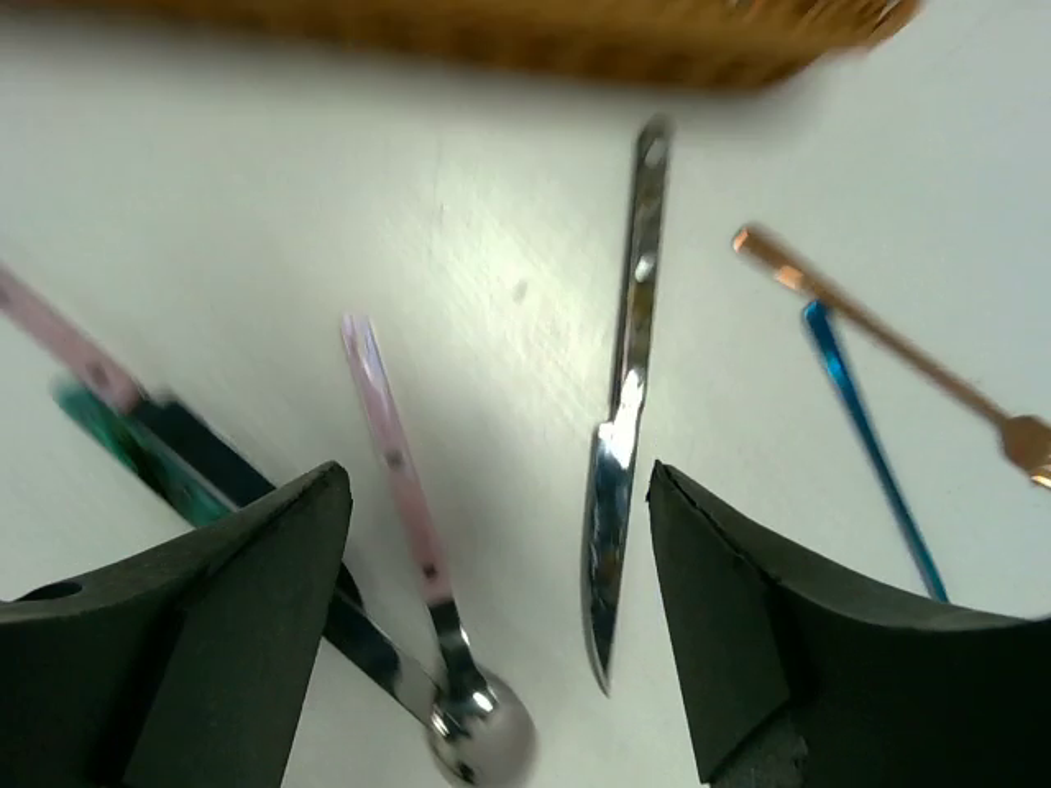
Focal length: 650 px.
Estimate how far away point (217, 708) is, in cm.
8.5
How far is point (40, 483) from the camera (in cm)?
23.7
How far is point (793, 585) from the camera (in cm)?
7.8
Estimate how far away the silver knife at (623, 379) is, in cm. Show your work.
Real size ≈ 22.1 cm
Endpoints: (589, 656), (657, 119)
Size in the image = sqrt((657 - 589)^2 + (656 - 119)^2) = 541 px
Depth = focal length * real size / size in the image = 650 * 22.1 / 541 = 26.6 cm
